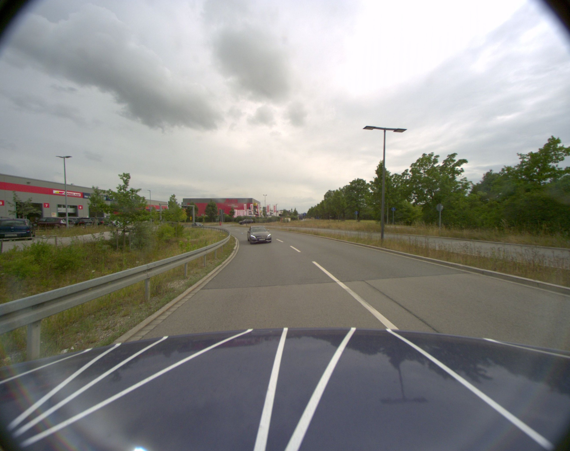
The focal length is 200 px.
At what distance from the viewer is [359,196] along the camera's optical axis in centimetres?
5137

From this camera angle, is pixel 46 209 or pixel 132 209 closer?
pixel 132 209

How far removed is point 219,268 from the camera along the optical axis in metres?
8.46

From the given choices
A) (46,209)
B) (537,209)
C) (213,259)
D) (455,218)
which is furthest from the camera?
(46,209)

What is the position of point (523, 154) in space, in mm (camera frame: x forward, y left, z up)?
(16735, -19818, 6065)

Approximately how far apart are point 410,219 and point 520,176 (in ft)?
55.8

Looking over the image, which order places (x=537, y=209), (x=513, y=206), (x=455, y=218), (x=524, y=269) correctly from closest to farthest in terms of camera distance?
(x=524, y=269) → (x=537, y=209) → (x=513, y=206) → (x=455, y=218)

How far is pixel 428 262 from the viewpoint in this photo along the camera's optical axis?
7037mm

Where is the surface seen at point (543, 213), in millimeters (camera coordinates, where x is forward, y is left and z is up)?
(12326, -15864, 889)

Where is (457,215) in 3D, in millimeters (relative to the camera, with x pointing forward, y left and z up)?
(19205, -16495, 1199)

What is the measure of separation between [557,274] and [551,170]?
18852 mm

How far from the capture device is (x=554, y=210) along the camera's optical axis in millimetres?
11813

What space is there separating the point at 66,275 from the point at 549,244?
23778mm

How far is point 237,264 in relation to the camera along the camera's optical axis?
30.4 ft

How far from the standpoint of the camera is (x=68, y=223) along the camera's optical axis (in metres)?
21.1

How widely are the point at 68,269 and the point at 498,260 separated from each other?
18703 millimetres

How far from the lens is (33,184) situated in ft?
95.5

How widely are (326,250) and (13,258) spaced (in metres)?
15.5

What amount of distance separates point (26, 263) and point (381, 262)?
1500 cm

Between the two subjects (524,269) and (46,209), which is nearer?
(524,269)

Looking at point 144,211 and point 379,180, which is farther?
point 379,180

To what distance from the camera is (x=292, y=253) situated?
38.0ft

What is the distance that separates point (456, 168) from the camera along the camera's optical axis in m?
23.8
